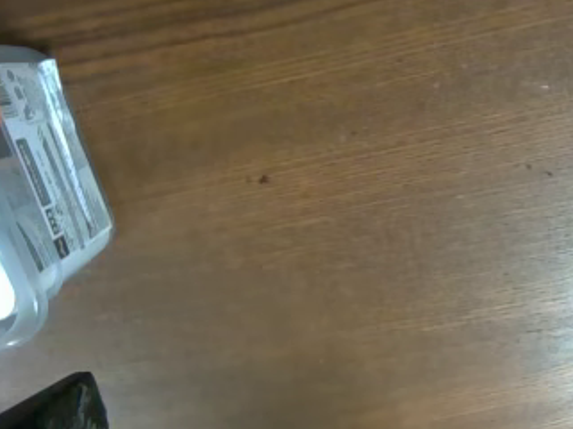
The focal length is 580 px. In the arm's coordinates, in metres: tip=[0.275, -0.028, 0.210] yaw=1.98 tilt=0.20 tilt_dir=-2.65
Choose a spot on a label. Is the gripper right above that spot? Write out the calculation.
Label: at (22, 81)
Spot straight below the gripper: (381, 162)
Error right in the picture ≈ -0.164 m
Error up in the picture ≈ 0.044 m
Picture right, in the arm's axes = (cos(yaw), sin(yaw)) = (cos(1.98), sin(1.98)) = (-0.398, 0.917)
Picture up, in the arm's axes = (-sin(yaw), cos(yaw)) = (-0.917, -0.398)
Move = error right × picture right + error up × picture up = -0.164 × (-0.398, 0.917) + 0.044 × (-0.917, -0.398) = (0.025, -0.168) m
Goal = tip + move = (0.275, -0.028) + (0.025, -0.168) = (0.300, -0.196) m
Length of the move = √(0.025² + (-0.168)²) = 0.170 m
Lined up (within 0.02 m)? 0.170 ≥ 0.02, so no
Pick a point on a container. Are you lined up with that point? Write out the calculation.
Container: at (6, 222)
Spot straight below the gripper: (381, 162)
Error right in the picture ≈ -0.142 m
Error up in the picture ≈ -0.007 m
Picture right, in the arm's axes = (cos(yaw), sin(yaw)) = (cos(1.98), sin(1.98)) = (-0.398, 0.917)
Picture up, in the arm's axes = (-sin(yaw), cos(yaw)) = (-0.917, -0.398)
Move = error right × picture right + error up × picture up = -0.142 × (-0.398, 0.917) + (-0.007) × (-0.917, -0.398) = (0.063, -0.127) m
Goal = tip + move = (0.275, -0.028) + (0.063, -0.127) = (0.338, -0.155) m
Length of the move = √(0.063² + (-0.127)²) = 0.142 m
Lined up (within 0.02 m)? 0.142 ≥ 0.02, so no
